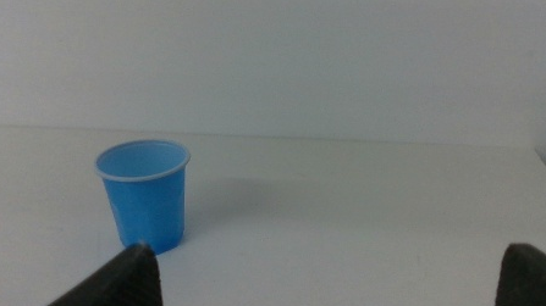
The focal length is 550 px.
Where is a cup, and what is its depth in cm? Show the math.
Location: (144, 196)
Edge pixels: (108, 197), (185, 197)
Apparent size = 185 - 108 = 77 px
True size ≈ 5.9 cm
Depth = focal length · true size / apparent size = 550 · 5.9 / 77 = 42.1 cm
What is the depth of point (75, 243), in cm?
46.2
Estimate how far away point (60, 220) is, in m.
0.498
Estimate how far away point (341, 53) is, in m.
0.618
